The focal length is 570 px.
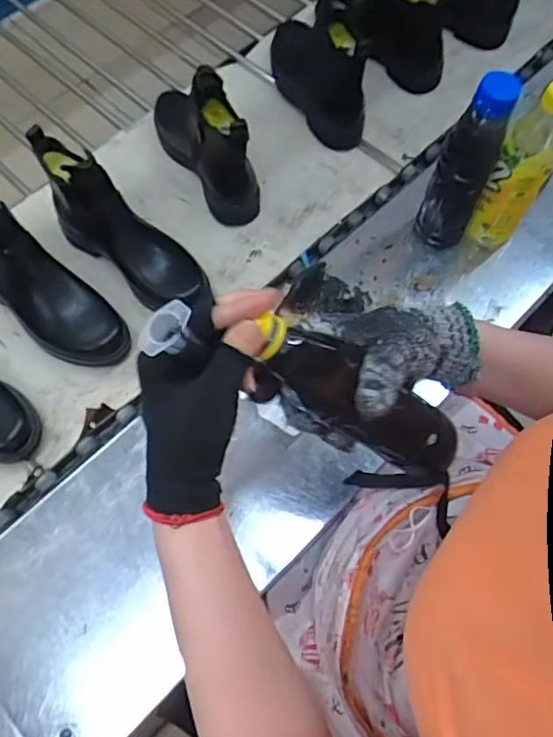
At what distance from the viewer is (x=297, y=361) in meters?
0.376

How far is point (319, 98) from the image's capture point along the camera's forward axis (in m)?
0.764

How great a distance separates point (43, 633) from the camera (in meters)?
0.553

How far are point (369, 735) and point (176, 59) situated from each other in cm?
93.7

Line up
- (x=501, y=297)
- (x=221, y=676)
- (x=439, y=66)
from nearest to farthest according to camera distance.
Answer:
(x=221, y=676), (x=501, y=297), (x=439, y=66)

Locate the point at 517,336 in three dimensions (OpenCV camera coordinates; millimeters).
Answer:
(188, -25, 444)

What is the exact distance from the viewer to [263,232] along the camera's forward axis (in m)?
0.765

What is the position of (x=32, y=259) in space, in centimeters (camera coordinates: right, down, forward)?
(-26.8, -12.0, 62.6)

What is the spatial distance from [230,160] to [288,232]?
0.440 feet

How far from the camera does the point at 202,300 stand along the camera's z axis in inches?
13.51

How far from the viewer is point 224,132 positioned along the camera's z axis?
0.663 meters

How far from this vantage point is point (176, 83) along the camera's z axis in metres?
0.897

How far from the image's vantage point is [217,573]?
34.5 centimetres

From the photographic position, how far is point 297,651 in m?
0.551

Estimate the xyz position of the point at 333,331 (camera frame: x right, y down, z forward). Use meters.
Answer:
(0.041, -0.027, 0.407)

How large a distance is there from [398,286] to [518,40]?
53.4 centimetres

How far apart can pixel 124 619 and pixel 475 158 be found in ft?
1.943

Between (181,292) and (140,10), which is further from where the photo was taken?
(140,10)

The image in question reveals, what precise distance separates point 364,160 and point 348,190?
2.26 inches

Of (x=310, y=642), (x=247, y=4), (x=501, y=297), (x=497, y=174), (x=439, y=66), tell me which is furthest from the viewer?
(x=247, y=4)

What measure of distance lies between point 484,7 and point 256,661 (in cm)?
92.6

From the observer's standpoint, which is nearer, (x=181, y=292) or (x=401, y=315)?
(x=401, y=315)
